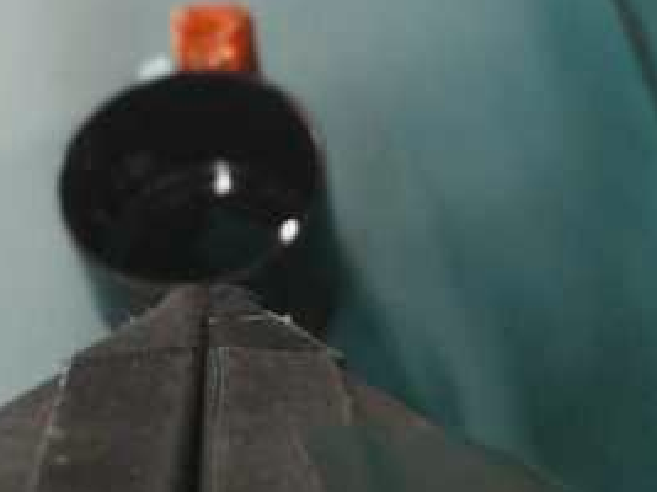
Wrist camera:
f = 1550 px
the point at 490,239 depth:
0.454 m
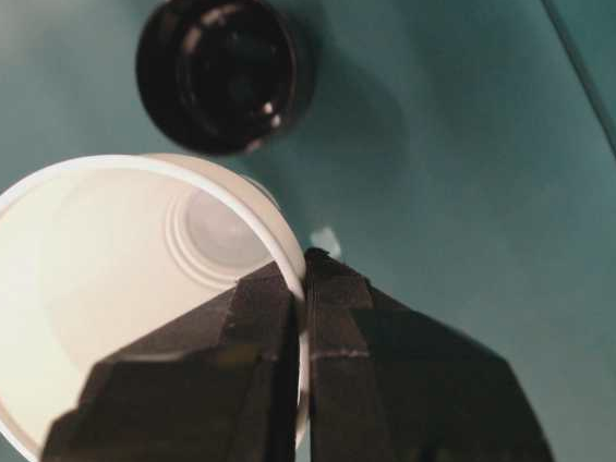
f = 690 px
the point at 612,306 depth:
0.349 m
